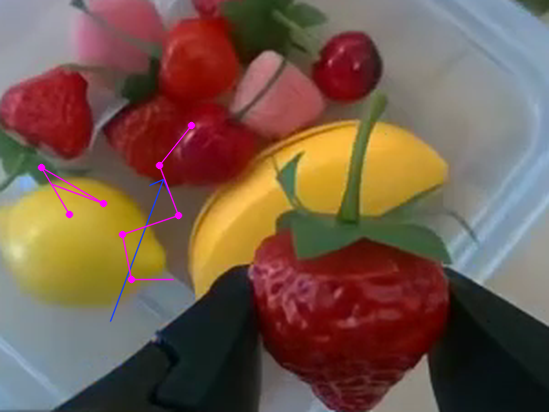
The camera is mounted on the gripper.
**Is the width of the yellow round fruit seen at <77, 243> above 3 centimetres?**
yep

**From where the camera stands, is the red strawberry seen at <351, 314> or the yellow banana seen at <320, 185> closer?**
red strawberry

